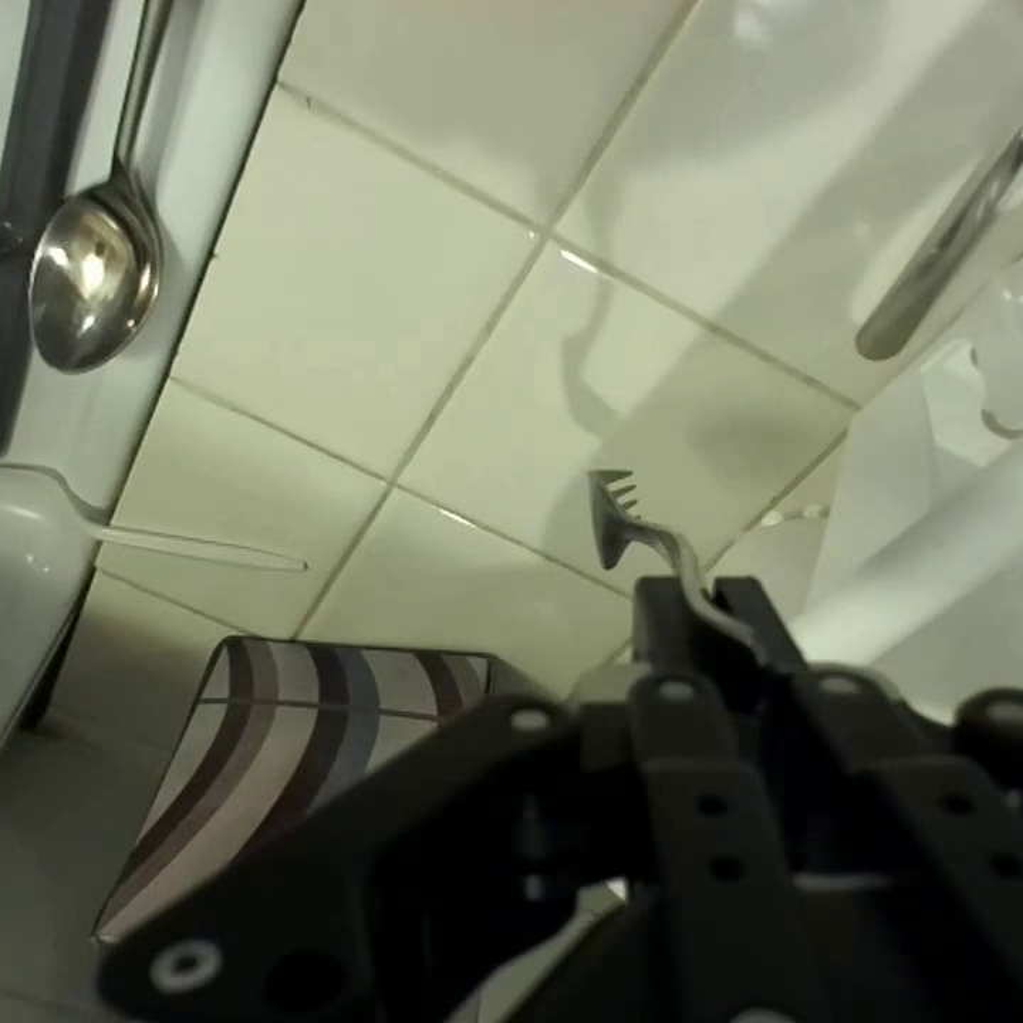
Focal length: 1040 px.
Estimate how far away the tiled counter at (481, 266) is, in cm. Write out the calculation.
True size ≈ 19.1 cm
Endpoints: (243, 178), (856, 406)
Size in the image = √((856 - 243)² + (406 - 178)²) = 654 px
Depth = focal length × true size / size in the image = 1040 × 19.1 / 654 = 30.4 cm
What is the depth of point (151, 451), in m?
0.368
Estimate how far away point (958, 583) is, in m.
0.196
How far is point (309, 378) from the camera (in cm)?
33.5
